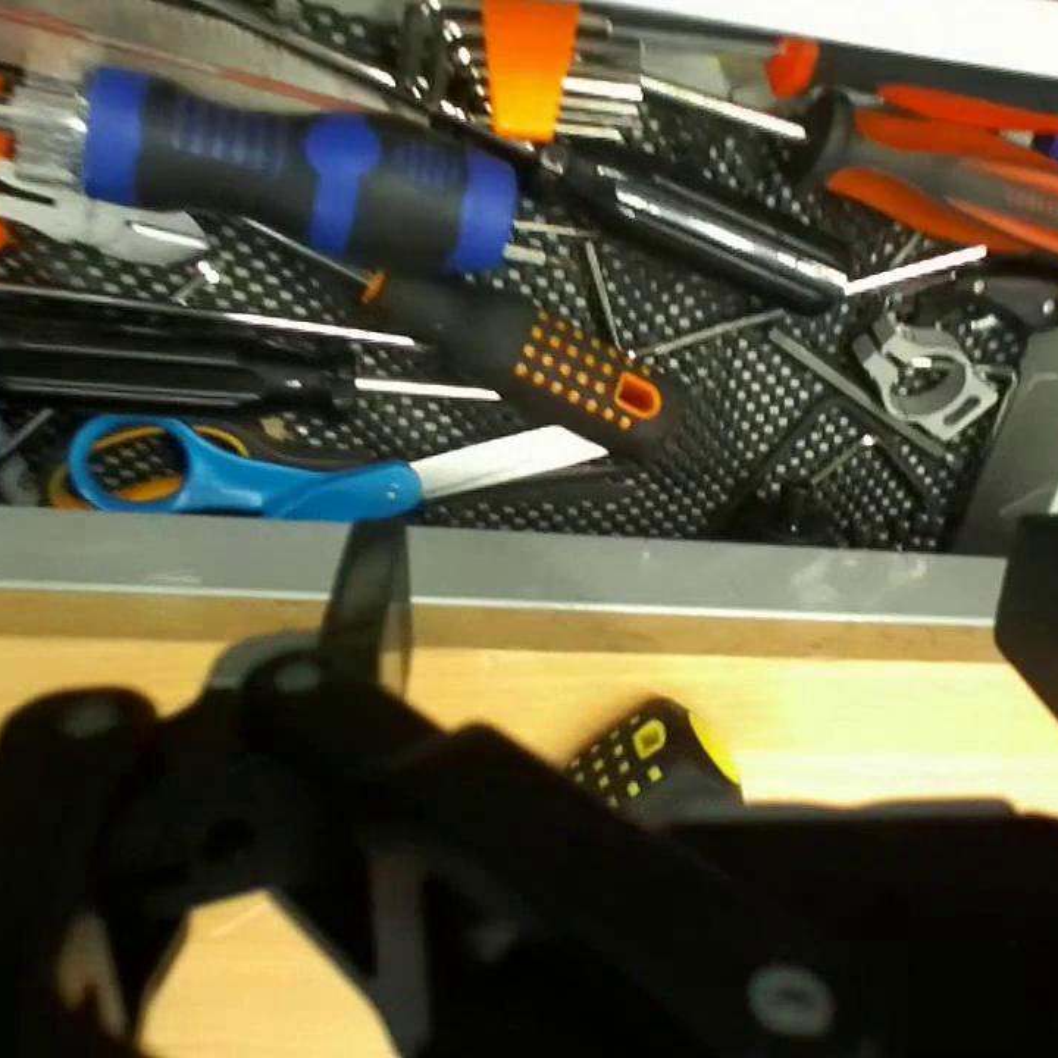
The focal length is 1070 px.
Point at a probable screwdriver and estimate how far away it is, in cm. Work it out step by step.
Location: (359, 181)
Endpoints: (128, 205), (158, 79)
Span in pixels = √((158 − 128)² + (205 − 79)²) = 130 px
Real span ≈ 3.4 cm
Distance = focal length × real span ÷ span in pixels = 1070 × 3.4 ÷ 130 = 28.0 cm
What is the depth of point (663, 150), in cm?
32.8
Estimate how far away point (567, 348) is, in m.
0.334
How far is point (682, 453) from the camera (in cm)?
37.5
